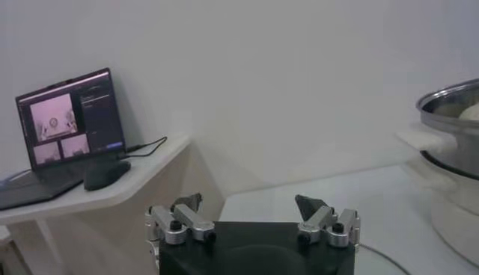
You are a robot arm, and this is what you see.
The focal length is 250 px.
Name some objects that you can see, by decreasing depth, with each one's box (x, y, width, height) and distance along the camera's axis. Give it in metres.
1. black laptop: [0, 68, 125, 142], 0.729 m
2. black computer mouse: [84, 161, 47, 30], 0.471 m
3. white electric steamer pot: [398, 79, 81, 186], 0.307 m

